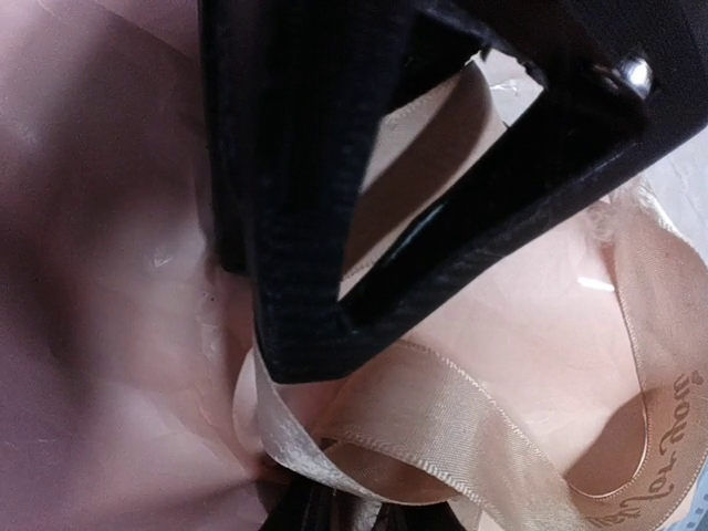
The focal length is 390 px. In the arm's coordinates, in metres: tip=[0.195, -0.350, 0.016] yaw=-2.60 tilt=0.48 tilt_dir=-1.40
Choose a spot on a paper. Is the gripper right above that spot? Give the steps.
Paper: pixel (101, 277)
Going straight down, the gripper lands at: (359, 459)
Gap right in the image ~ -0.066 m
Gap up in the image ~ 0.050 m
Image right, in the arm's axes = (cos(yaw), sin(yaw)) = (cos(-2.60), sin(-2.60)) = (-0.857, -0.516)
Image up, in the arm's axes = (-sin(yaw), cos(yaw)) = (0.516, -0.857)
Move = gap right * image right + gap up * image up = -0.066 * (-0.857, -0.516) + 0.050 * (0.516, -0.857) = (0.082, -0.009) m
New position = tip + move = (0.195, -0.350) + (0.082, -0.009) = (0.277, -0.359) m
Distance to move = sqrt(0.082**2 + (-0.009)**2) = 0.082 m
Lined up (within 0.02 m)? 0.082 >= 0.02, so no
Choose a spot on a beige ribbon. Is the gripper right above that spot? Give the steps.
Beige ribbon: pixel (466, 425)
Going straight down, the gripper lands at: (359, 459)
Gap right in the image ~ 0.023 m
Gap up in the image ~ 0.014 m
Image right, in the arm's axes = (cos(yaw), sin(yaw)) = (cos(-2.60), sin(-2.60)) = (-0.857, -0.516)
Image up, in the arm's axes = (-sin(yaw), cos(yaw)) = (0.516, -0.857)
Move = gap right * image right + gap up * image up = 0.023 * (-0.857, -0.516) + 0.014 * (0.516, -0.857) = (-0.012, -0.024) m
New position = tip + move = (0.195, -0.350) + (-0.012, -0.024) = (0.183, -0.374) m
Distance to move = sqrt((-0.012)**2 + (-0.024)**2) = 0.027 m
Lined up (within 0.02 m)? 0.027 >= 0.02, so no
